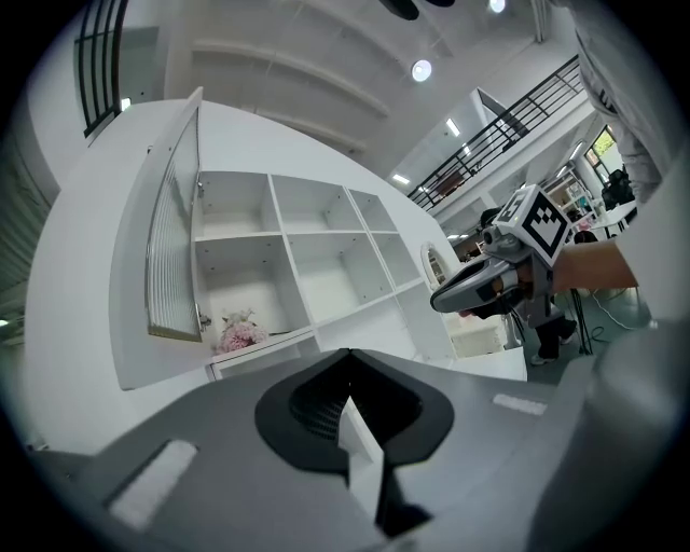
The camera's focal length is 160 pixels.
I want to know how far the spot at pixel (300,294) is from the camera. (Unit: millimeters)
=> Around 449 mm.
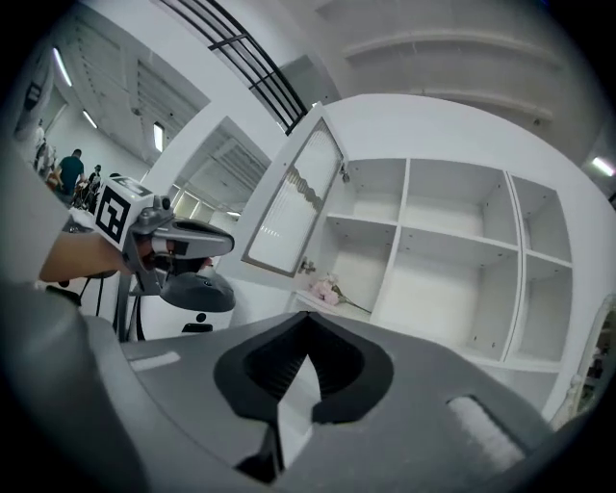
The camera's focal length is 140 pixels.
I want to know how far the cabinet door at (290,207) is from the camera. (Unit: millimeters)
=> Around 405 mm.
